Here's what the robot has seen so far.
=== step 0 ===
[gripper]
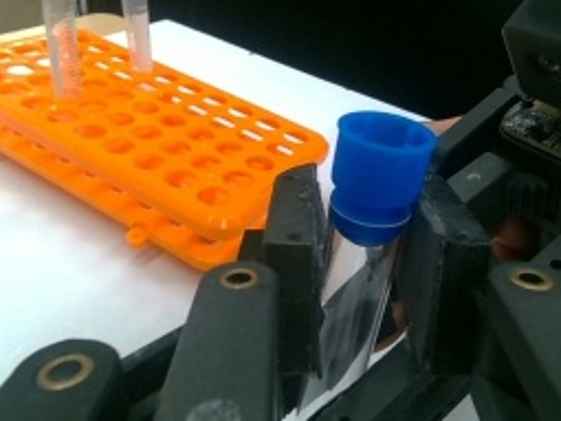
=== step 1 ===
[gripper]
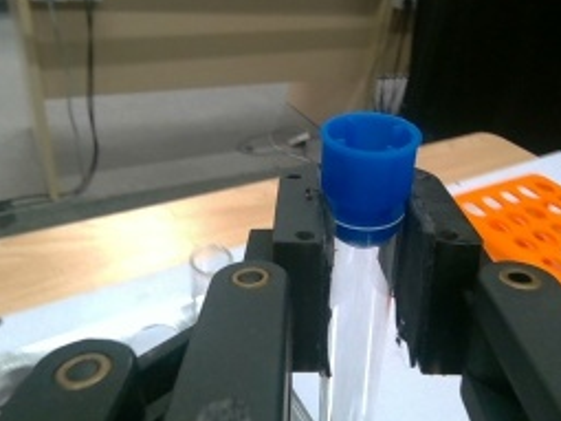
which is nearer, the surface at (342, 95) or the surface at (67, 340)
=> surface at (67, 340)
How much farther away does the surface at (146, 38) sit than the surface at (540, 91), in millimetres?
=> 186
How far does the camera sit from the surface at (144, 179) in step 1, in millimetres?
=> 1681
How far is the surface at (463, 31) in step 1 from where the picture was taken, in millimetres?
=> 1329
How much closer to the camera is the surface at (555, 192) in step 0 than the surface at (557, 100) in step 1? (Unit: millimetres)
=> 1028
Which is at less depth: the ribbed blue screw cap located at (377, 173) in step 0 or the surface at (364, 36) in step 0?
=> ribbed blue screw cap located at (377, 173) in step 0
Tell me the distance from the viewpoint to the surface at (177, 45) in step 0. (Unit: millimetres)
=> 527
